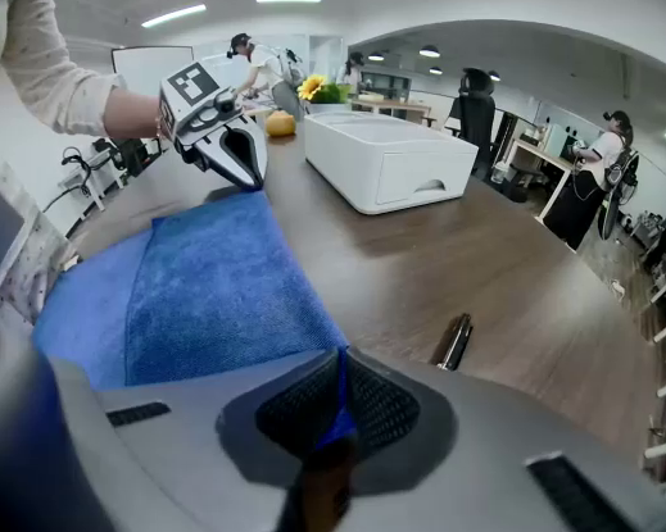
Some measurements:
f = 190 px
Query: How far off is point <401, 278> from whoever took this picture? (in centimeters)
Result: 16.7 cm
Query: What's the camera depth reading for point <486, 169>? (in centimeters)
Result: 96.8 cm
Query: What's the distance from my viewpoint to point <176, 231>? (in centimeters)
Result: 19.9 cm
